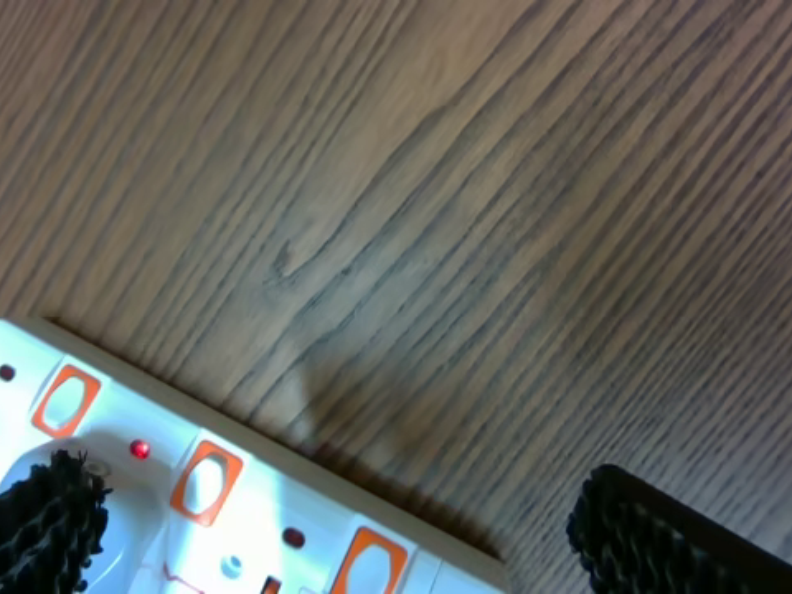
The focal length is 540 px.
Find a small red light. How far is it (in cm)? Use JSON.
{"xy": [141, 446], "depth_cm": 16.4}
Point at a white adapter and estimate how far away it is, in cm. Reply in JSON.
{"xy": [240, 520], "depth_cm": 15.6}
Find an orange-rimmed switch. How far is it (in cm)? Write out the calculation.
Location: (213, 467)
Endpoints: (187, 517), (224, 451)
Size in the image = sqrt((224 - 187)^2 + (517 - 451)^2) = 76 px
Physical size: about 2.2 cm
Depth = focal length * physical size / size in the image = 540 * 2.2 / 76 = 15.6 cm
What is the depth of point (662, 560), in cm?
7.4
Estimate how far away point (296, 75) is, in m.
0.18
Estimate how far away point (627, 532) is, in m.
0.08
